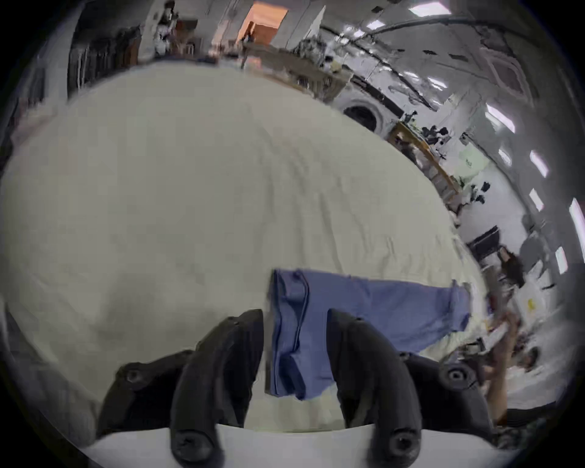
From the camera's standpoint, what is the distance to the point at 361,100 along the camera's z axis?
1.066 m

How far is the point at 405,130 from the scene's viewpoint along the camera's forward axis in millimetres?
1224

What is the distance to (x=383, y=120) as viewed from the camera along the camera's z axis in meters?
1.180

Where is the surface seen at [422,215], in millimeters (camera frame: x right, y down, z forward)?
(454, -65, 497)

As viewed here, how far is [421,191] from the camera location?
26.39 inches

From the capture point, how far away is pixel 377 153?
1.838 feet

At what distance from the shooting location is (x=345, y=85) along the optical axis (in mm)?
979

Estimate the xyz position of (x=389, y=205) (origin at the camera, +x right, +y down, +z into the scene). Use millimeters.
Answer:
(234, -70, 377)

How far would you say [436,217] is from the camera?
61.5cm

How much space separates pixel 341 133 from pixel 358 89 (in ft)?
3.404

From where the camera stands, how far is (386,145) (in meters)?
0.756

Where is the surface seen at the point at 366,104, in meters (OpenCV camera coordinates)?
(0.604, -1.077, 1.087)

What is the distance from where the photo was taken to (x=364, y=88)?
3.175 feet
